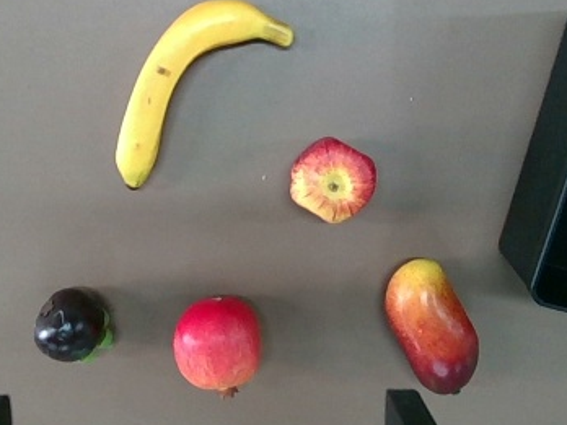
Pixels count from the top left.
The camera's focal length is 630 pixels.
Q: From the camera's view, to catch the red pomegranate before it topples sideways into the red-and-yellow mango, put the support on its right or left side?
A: right
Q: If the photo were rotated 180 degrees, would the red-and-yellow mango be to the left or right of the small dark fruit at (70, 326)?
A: left
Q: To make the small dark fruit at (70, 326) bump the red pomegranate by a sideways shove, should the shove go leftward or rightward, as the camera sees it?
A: rightward
